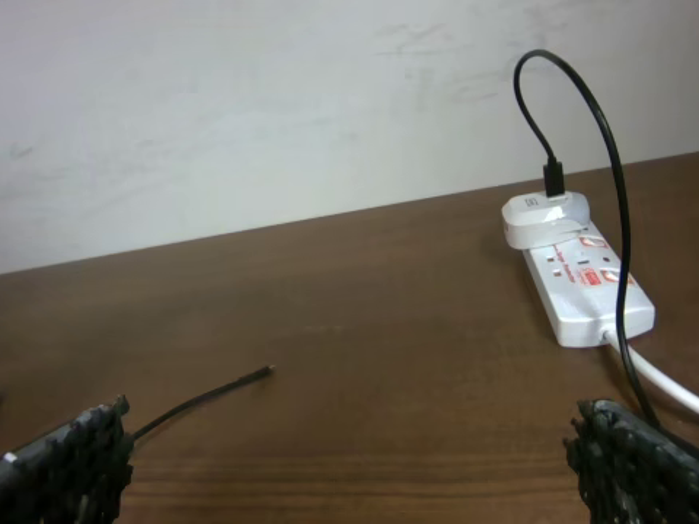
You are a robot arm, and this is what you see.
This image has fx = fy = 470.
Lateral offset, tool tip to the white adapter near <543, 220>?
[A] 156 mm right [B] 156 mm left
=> [A] 156 mm right
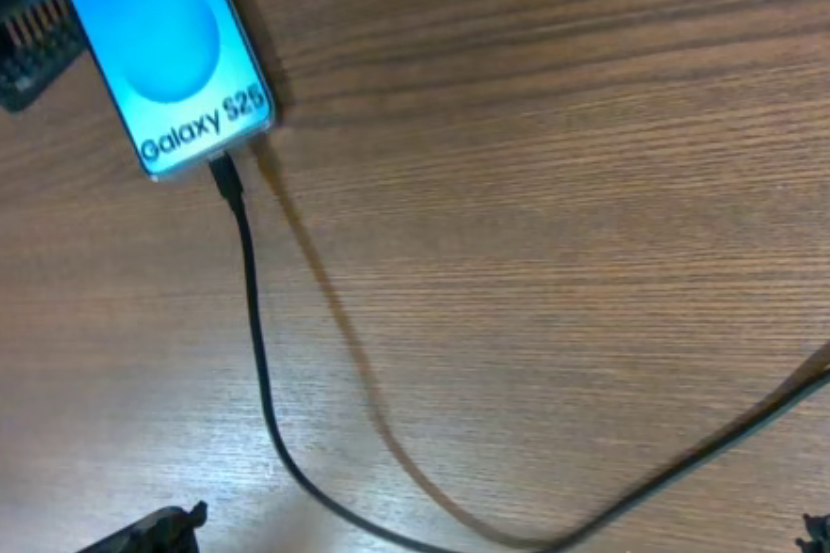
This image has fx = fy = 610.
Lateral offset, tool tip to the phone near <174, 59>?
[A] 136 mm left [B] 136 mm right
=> [A] 136 mm left
